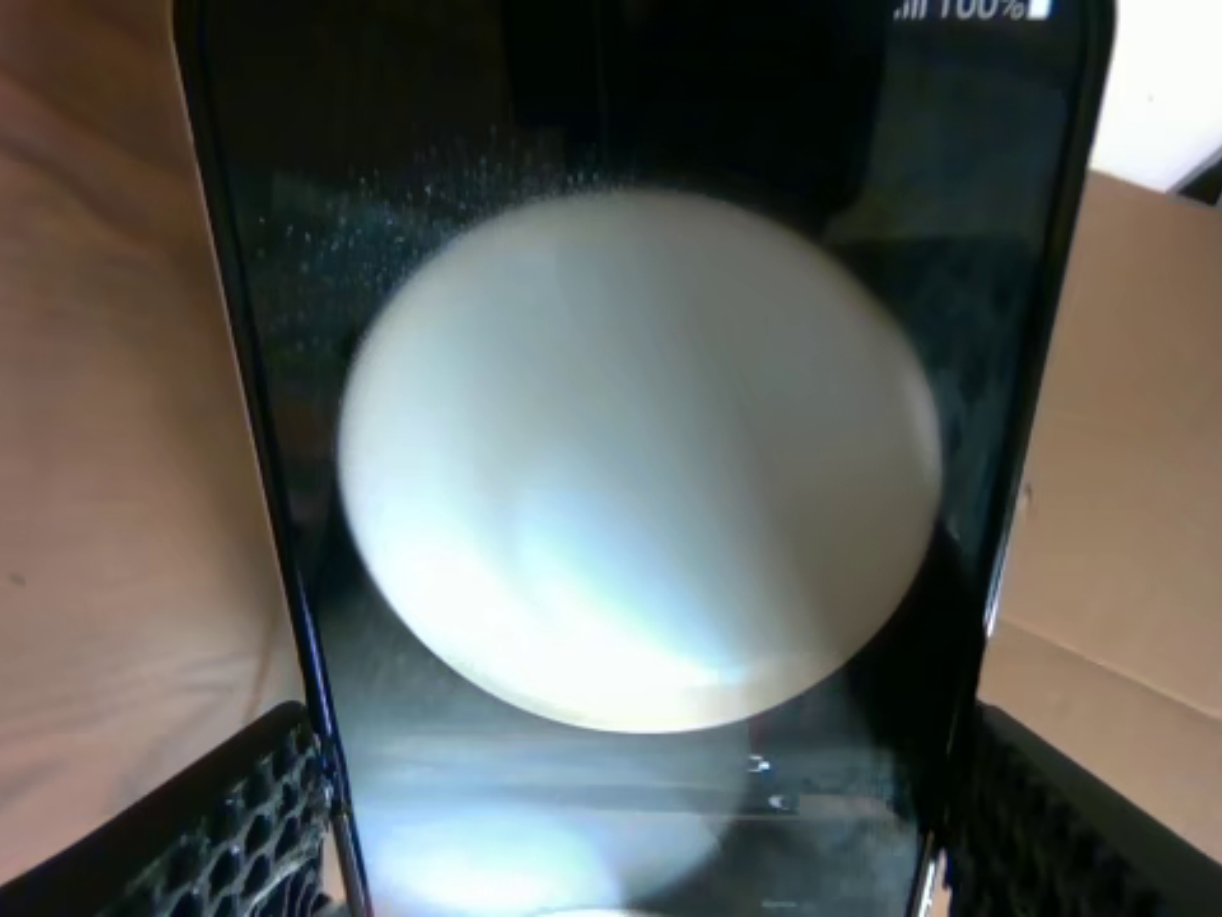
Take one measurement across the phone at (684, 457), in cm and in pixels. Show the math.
Real span ~ 7.1 cm
Edge pixels: (260, 457), (1022, 457)
Span in the image = 1022 - 260 = 762 px
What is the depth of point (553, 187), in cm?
6.7
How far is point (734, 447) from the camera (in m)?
0.074
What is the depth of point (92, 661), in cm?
28.0
